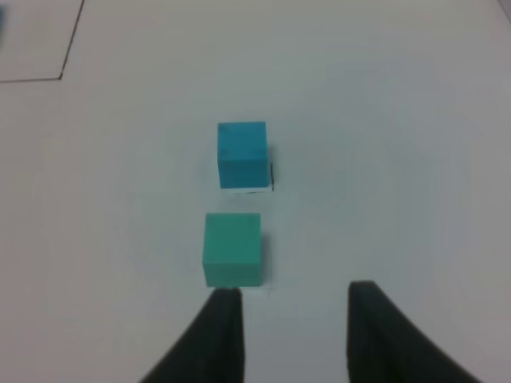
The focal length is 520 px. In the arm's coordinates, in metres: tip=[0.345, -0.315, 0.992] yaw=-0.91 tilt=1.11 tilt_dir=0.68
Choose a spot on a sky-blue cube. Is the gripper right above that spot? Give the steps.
Sky-blue cube: pixel (242, 153)
Spot straight below the gripper: below the picture
Gap right in the picture ≈ -0.023 m
Gap up in the picture ≈ 0.231 m
Picture right, in the arm's axes = (cos(yaw), sin(yaw)) = (cos(-0.91), sin(-0.91)) = (0.614, -0.790)
Picture up, in the arm's axes = (-sin(yaw), cos(yaw)) = (0.790, 0.614)
Move = gap right × picture right + gap up × picture up = -0.023 × (0.614, -0.790) + 0.231 × (0.790, 0.614) = (0.168, 0.160) m
Goal = tip + move = (0.345, -0.315) + (0.168, 0.160) = (0.513, -0.155) m
Distance to move = √(0.168² + 0.160²) = 0.232 m
Lined up (within 0.02 m)? 0.232 ≥ 0.02, so no
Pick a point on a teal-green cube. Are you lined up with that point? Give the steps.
Teal-green cube: pixel (231, 247)
Spot straight below the gripper: below the picture
Gap right in the picture ≈ -0.029 m
Gap up in the picture ≈ 0.147 m
Picture right, in the arm's axes = (cos(yaw), sin(yaw)) = (cos(-0.91), sin(-0.91)) = (0.614, -0.790)
Picture up, in the arm's axes = (-sin(yaw), cos(yaw)) = (0.790, 0.614)
Move = gap right × picture right + gap up × picture up = -0.029 × (0.614, -0.790) + 0.147 × (0.790, 0.614) = (0.098, 0.113) m
Goal = tip + move = (0.345, -0.315) + (0.098, 0.113) = (0.443, -0.202) m
Distance to move = √(0.098² + 0.113²) = 0.150 m
Lined up (within 0.02 m)? 0.150 ≥ 0.02, so no
